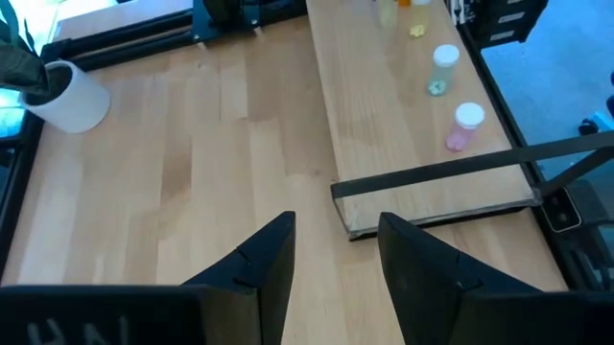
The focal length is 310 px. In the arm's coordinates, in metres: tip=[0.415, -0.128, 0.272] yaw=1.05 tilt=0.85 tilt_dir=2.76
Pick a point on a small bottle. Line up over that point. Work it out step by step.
Small bottle: pixel (470, 111)
Going straight down, the gripper lands at: (357, 305)
Error right in the picture ≈ 0.125 m
Error up in the picture ≈ 0.163 m
Picture right, in the arm's axes = (cos(yaw), sin(yaw)) = (cos(1.05), sin(1.05)) = (0.498, 0.867)
Picture up, in the arm's axes = (-sin(yaw), cos(yaw)) = (-0.867, 0.498)
Move = error right × picture right + error up × picture up = 0.125 × (0.498, 0.867) + 0.163 × (-0.867, 0.498) = (-0.079, 0.190) m
Target = tip + move = (0.415, -0.128) + (-0.079, 0.190) = (0.336, 0.062) m
Length of the move = √((-0.079)² + 0.190²) = 0.206 m
Lined up before the move (within 0.02 m)? 0.206 ≥ 0.02, so no
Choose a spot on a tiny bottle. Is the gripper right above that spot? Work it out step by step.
Tiny bottle: pixel (416, 32)
Going straight down, the gripper lands at: (357, 305)
Error right in the picture ≈ 0.108 m
Error up in the picture ≈ 0.343 m
Picture right, in the arm's axes = (cos(yaw), sin(yaw)) = (cos(1.05), sin(1.05)) = (0.498, 0.867)
Picture up, in the arm's axes = (-sin(yaw), cos(yaw)) = (-0.867, 0.498)
Move = error right × picture right + error up × picture up = 0.108 × (0.498, 0.867) + 0.343 × (-0.867, 0.498) = (-0.244, 0.264) m
Target = tip + move = (0.415, -0.128) + (-0.244, 0.264) = (0.171, 0.136) m
Length of the move = √((-0.244)² + 0.264²) = 0.359 m
Lined up (within 0.02 m)? 0.359 ≥ 0.02, so no
